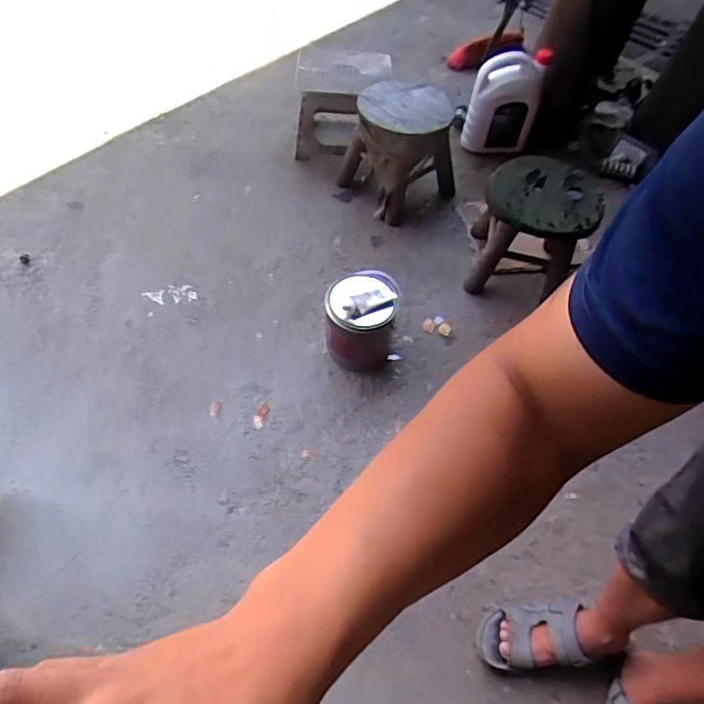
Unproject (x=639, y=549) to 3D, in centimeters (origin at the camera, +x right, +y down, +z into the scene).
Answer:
(36.5, 25.1, 70.1)

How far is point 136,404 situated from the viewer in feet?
4.028

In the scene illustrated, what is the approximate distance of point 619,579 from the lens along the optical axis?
81.2 cm

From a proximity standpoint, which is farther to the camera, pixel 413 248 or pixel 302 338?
pixel 413 248

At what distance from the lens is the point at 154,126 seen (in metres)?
1.804

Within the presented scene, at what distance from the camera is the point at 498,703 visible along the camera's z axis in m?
0.936

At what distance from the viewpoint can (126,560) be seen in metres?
1.035

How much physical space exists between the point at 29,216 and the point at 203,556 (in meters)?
1.128

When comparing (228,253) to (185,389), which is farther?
(228,253)

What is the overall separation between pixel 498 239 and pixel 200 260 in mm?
775

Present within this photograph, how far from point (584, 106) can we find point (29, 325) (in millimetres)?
1902

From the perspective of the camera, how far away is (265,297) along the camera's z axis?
1.389m

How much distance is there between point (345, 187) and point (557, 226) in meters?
0.698

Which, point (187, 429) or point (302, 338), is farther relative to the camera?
point (302, 338)

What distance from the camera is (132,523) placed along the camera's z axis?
107.3cm

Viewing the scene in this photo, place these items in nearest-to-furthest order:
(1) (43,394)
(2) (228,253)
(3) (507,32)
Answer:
(1) (43,394), (2) (228,253), (3) (507,32)

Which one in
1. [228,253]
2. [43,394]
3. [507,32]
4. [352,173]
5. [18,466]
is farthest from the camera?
[507,32]

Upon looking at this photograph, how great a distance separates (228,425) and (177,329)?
305mm

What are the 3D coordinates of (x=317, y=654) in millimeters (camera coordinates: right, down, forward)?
(-15, 127, 232)

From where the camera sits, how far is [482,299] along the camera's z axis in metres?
1.431

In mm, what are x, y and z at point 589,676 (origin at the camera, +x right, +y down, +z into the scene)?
(404, 553, 941)

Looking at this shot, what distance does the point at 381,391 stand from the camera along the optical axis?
1.243m

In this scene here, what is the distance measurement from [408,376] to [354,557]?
3.335 ft
